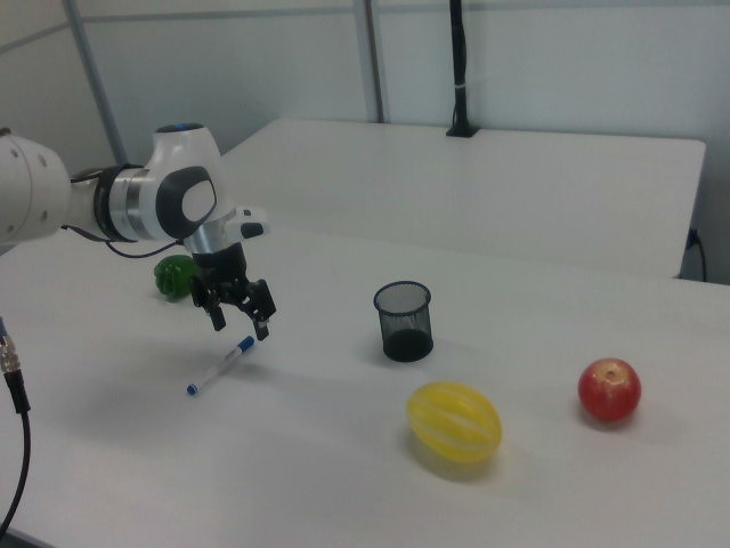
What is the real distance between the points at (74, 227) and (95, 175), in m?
0.08
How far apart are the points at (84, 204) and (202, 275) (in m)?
0.21
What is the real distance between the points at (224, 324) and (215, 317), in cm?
2.6
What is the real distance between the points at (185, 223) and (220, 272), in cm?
14.5
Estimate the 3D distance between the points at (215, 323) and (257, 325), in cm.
9.4
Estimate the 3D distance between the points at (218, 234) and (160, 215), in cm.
13.1
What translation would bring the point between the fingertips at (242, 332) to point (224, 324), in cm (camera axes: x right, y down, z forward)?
-3.5, -1.1, 2.5
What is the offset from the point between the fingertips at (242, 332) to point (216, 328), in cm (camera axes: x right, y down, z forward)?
-4.5, -0.6, 1.3
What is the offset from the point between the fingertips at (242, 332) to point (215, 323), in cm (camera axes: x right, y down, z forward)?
-4.6, -1.4, 0.8
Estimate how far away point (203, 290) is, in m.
1.12
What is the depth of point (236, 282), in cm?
105.2
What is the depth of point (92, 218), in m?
0.91
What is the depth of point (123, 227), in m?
0.91
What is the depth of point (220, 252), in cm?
102.9
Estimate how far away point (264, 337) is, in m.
1.09
